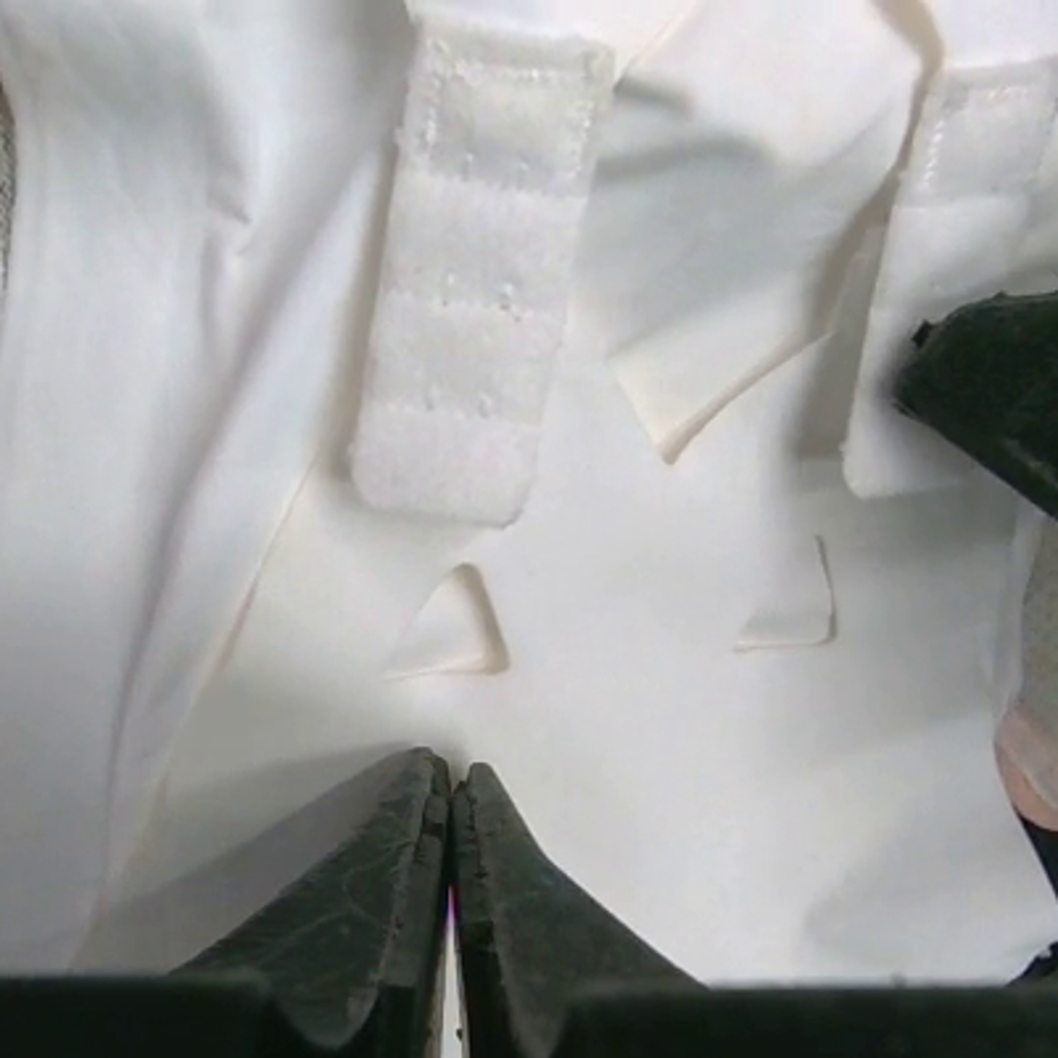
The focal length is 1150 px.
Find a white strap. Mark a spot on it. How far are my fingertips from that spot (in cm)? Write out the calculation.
Where the fingertips would meet: pixel (446, 777), depth ≈ 14.9 cm
White strap: pixel (505, 88), depth ≈ 10.5 cm
Forward = object depth - fingertip depth = 10.5 - 14.9 = -4.4 cm
Right of the fingertips ≈ 0.6 cm
Down from the fingertips ≈ -6.9 cm
Straight-line distance = sqrt(forward^2 + right^2 + down^2) = sqrt((-4.4)^2 + 0.6^2 + (-6.9)^2) = 8.2 cm
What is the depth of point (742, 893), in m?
0.17
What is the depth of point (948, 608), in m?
0.16
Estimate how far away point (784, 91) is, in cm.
11.0
